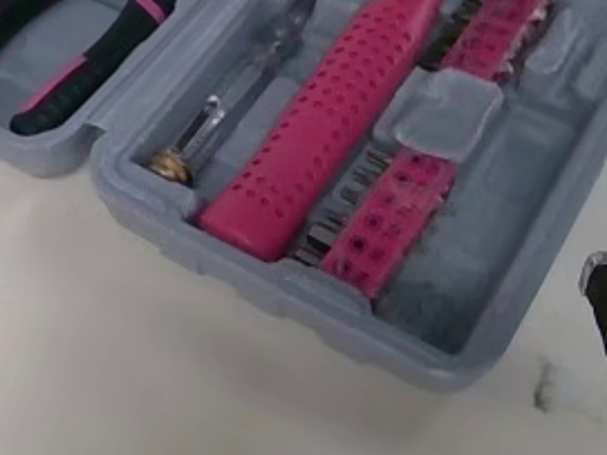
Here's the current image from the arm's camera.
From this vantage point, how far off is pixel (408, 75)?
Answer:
Estimated at 26.9 centimeters.
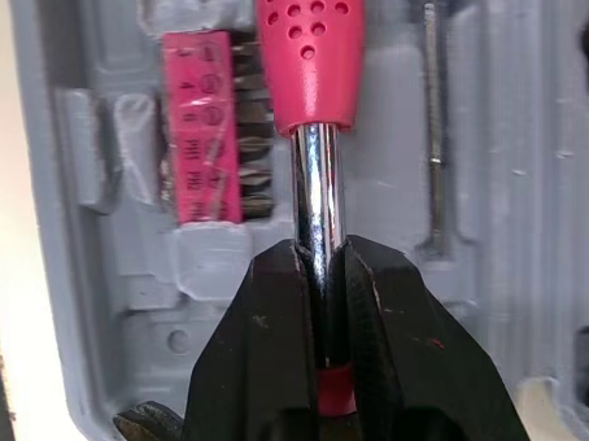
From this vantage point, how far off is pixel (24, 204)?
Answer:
Estimated at 15.2 centimeters.
